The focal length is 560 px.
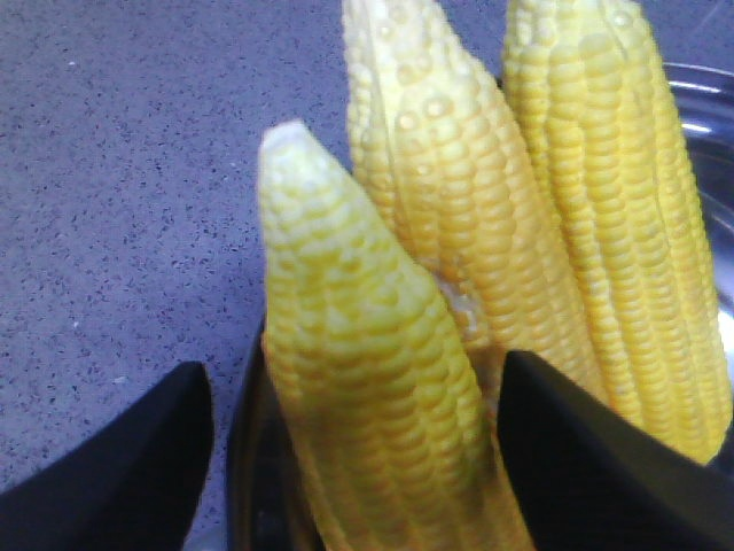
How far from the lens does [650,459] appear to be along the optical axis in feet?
0.256

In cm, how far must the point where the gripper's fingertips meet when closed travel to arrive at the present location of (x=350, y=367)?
1.8

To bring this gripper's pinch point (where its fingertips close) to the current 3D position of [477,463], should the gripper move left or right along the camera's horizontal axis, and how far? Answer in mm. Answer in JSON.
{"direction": "right", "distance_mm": 25}

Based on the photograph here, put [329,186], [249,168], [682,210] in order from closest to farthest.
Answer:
1. [329,186]
2. [682,210]
3. [249,168]

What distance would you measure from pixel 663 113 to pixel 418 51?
6.8 centimetres

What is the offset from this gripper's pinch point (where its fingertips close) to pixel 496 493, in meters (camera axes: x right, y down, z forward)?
(0.030, 0.021, 0.002)

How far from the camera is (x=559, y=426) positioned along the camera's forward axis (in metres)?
0.088

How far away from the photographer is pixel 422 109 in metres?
0.124

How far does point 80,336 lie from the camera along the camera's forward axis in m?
0.276

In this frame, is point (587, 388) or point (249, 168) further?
point (249, 168)

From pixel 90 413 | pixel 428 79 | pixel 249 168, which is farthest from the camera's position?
pixel 249 168

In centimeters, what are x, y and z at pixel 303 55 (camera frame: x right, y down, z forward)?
(-3.1, -11.9, 34.8)

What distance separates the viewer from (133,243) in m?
0.295

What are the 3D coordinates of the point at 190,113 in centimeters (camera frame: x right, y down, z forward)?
(-9.3, -8.0, 32.8)

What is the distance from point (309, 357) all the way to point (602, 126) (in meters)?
0.093

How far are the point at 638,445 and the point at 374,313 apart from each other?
0.046 metres

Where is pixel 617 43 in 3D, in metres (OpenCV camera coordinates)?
(0.063, -0.050, 0.137)

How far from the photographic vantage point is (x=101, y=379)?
26.8 centimetres

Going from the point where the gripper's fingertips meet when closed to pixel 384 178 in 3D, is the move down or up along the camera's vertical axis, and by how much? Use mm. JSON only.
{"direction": "up", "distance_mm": 47}

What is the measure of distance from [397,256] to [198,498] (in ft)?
0.184

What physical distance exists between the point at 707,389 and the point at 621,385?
0.028m

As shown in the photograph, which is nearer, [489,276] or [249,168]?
[489,276]

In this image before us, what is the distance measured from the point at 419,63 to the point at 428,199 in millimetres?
29

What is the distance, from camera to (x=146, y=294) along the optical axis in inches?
11.22

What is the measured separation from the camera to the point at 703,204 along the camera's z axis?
206 mm

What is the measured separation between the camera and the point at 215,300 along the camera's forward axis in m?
0.285

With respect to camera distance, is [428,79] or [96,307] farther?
[96,307]
